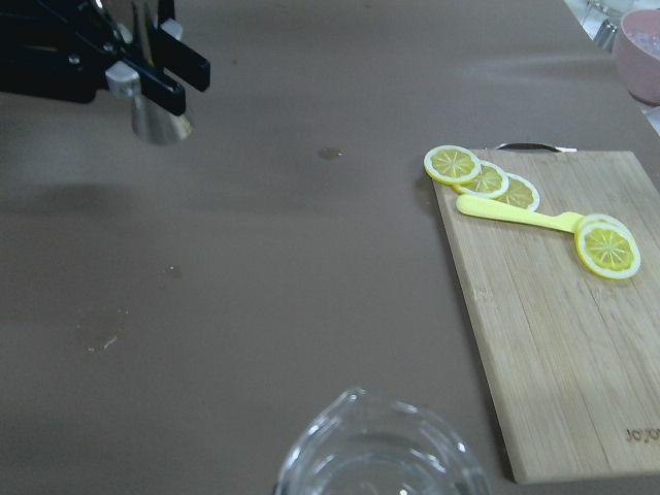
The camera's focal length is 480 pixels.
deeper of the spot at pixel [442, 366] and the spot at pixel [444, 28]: spot at pixel [444, 28]
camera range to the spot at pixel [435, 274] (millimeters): 438
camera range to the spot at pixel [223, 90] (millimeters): 578
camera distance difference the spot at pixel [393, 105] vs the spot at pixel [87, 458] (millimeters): 267
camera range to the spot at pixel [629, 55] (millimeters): 760
